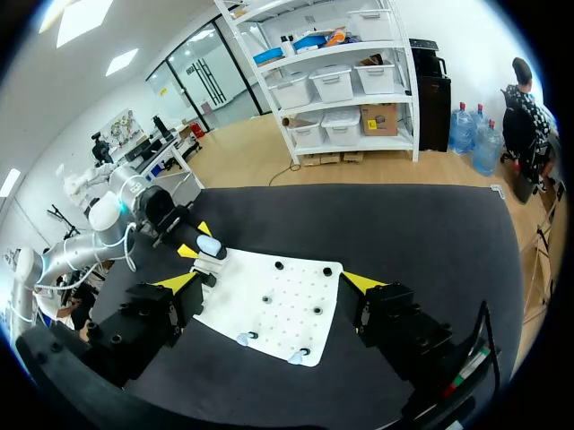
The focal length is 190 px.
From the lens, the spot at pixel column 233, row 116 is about 380.8 centimeters away.
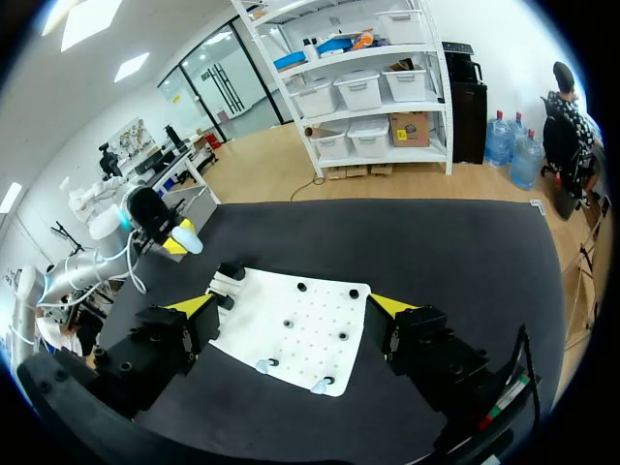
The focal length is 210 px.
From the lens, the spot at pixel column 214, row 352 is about 27.6 centimeters away.
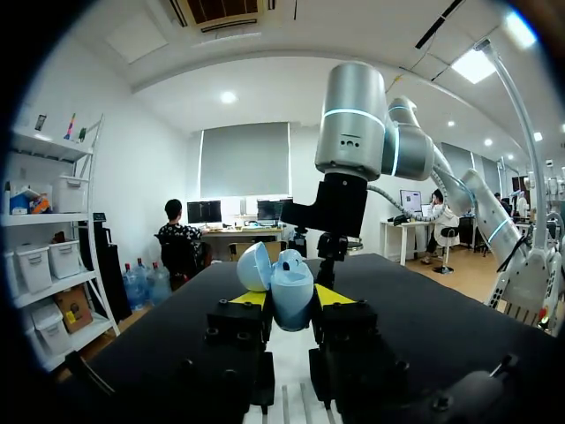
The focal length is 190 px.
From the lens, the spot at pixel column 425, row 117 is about 221.7 centimeters away.
